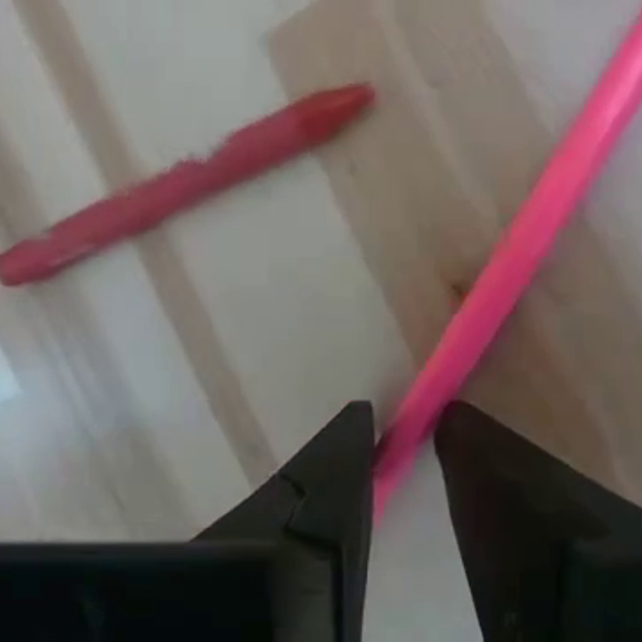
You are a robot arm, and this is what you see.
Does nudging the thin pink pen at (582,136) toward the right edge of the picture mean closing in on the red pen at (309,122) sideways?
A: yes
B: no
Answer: B: no
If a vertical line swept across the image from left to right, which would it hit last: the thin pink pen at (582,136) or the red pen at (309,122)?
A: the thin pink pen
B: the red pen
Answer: A: the thin pink pen
